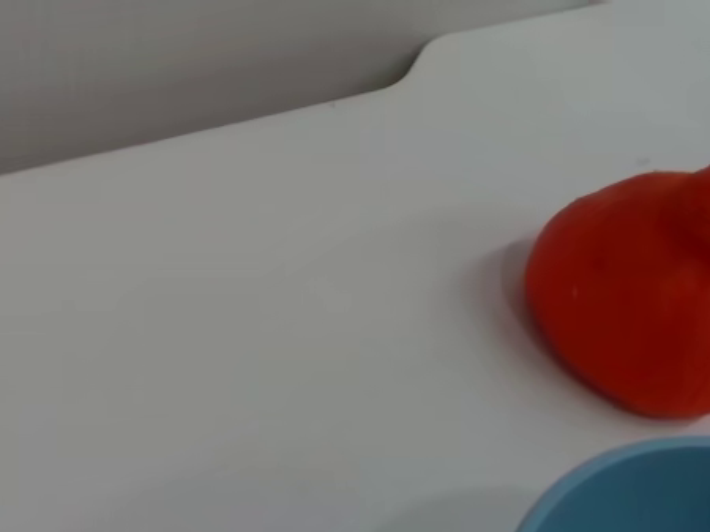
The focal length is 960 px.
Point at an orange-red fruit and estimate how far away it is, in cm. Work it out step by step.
Position in the image: (646, 272)
Opposite edges: (644, 174), (644, 414)
Apparent size = 414 − 174 = 240 px
True size ≈ 7.8 cm
Distance = focal length × true size / apparent size = 960 × 7.8 / 240 = 31.2 cm
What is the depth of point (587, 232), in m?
0.31
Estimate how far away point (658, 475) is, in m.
0.22
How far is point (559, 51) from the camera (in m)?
0.46
